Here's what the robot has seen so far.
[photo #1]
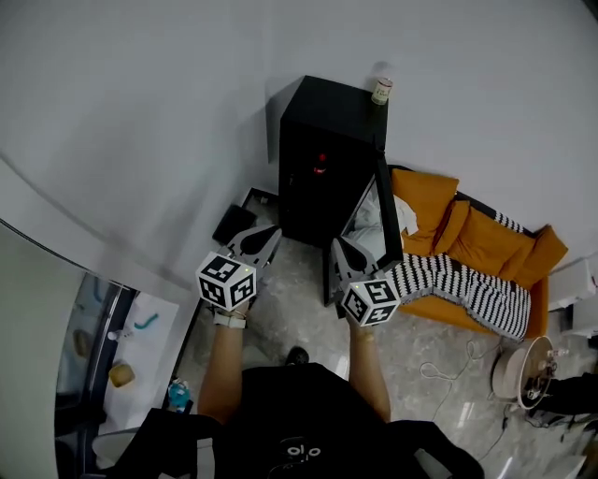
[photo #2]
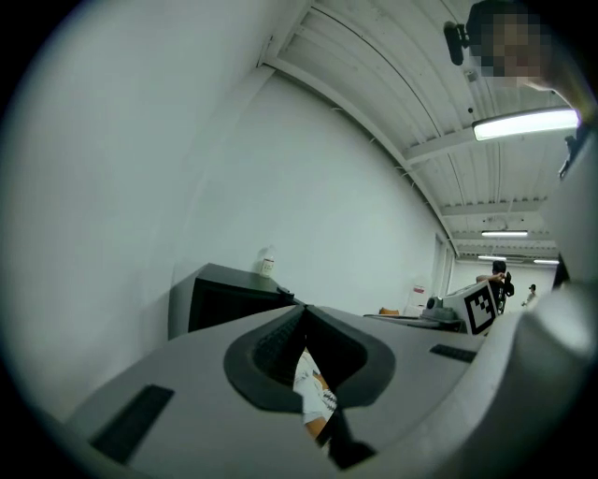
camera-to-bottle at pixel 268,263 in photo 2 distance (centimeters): 83
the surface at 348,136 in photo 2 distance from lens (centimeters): 125
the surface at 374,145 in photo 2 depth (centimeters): 146
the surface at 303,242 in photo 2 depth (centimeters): 101
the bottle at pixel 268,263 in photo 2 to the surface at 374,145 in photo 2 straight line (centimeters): 184
